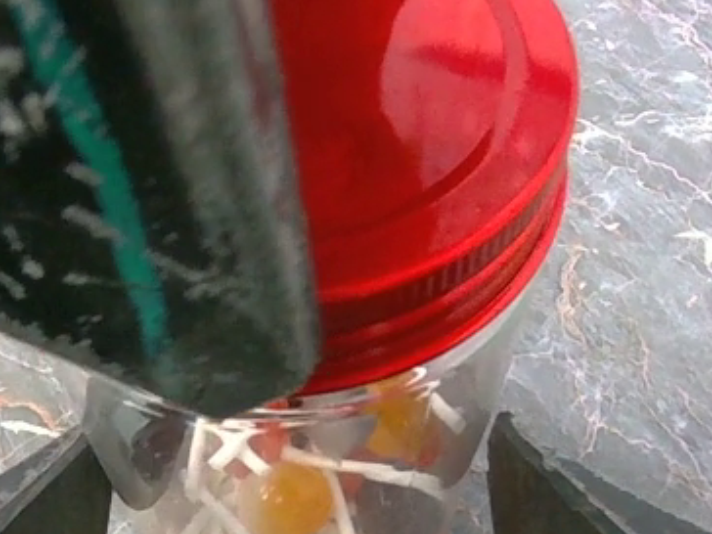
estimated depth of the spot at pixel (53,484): 10.9 cm
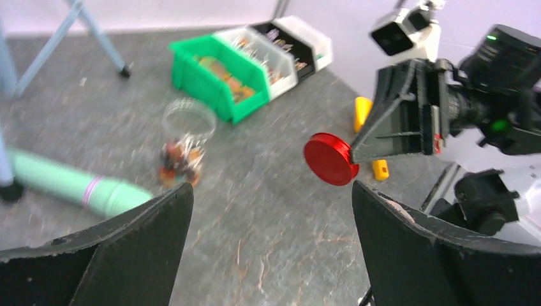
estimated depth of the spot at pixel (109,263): 7.4 cm
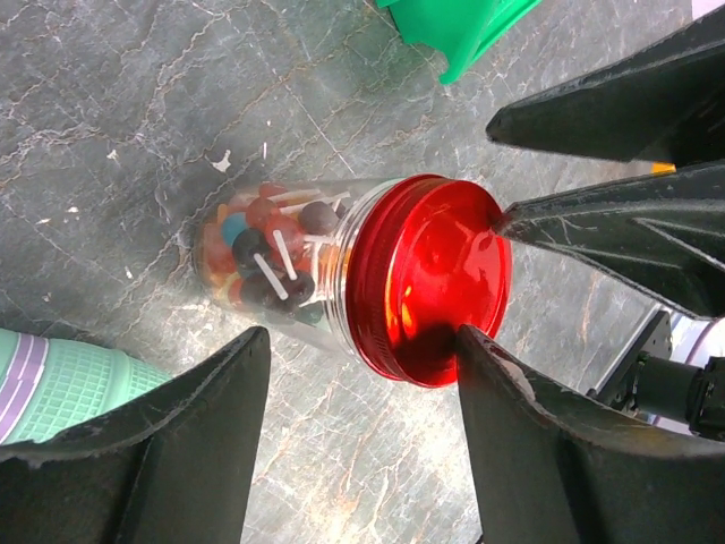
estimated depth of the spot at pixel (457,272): 14.2 cm
